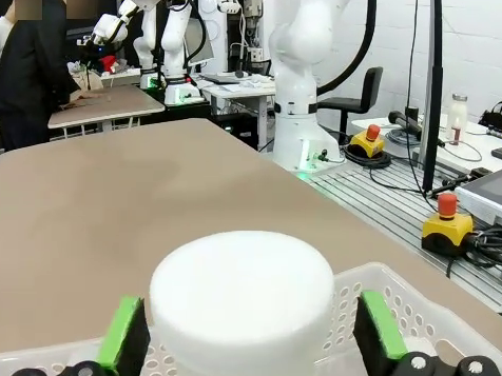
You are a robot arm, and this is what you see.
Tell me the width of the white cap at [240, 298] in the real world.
4.7 cm
